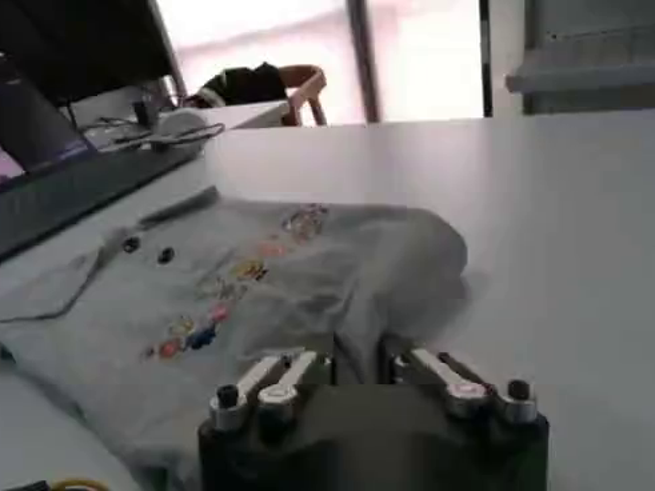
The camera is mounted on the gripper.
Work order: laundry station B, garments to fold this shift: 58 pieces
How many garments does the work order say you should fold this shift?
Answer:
The work order says to fold 58 pieces this shift.
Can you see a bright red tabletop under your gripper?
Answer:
No, the tabletop is white.
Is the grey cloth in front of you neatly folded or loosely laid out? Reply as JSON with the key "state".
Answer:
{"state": "loosely laid out"}
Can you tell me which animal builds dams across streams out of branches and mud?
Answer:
Beavers build dams out of branches and mud.
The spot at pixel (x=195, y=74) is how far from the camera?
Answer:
approximately 95.4 in
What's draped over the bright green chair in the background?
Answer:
The chair is brown, with dark cloth on it.
